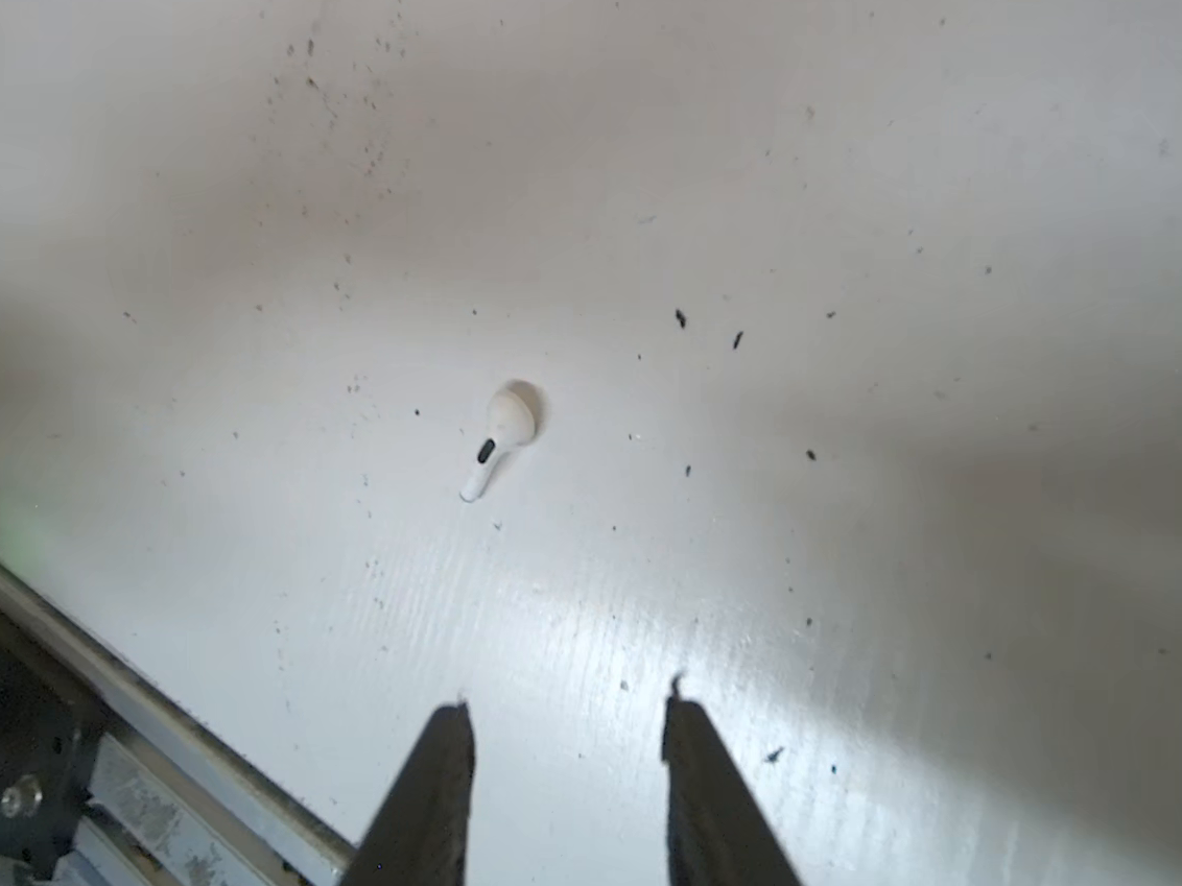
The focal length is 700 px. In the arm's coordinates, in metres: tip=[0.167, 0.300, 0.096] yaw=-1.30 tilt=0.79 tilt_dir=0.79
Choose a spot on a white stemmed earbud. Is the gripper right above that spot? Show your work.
White stemmed earbud: at (509, 415)
Where the gripper would land: (718, 628)
Offset right in the image ≈ -0.054 m
Offset up in the image ≈ 0.050 m
Image right, in the arm's axes = (cos(yaw), sin(yaw)) = (cos(-1.30), sin(-1.30)) = (0.267, -0.964)
Image up, in the arm's axes = (-sin(yaw), cos(yaw)) = (0.964, 0.267)
Move = offset right * image right + offset up * image up = -0.054 * (0.267, -0.964) + 0.050 * (0.964, 0.267) = (0.034, 0.065) m
New position = tip + move = (0.167, 0.300) + (0.034, 0.065) = (0.201, 0.365) m
Distance to move = sqrt(0.034^2 + 0.065^2) = 0.073 m
Lined up (within 0.02 m)? 0.073 >= 0.02, so no
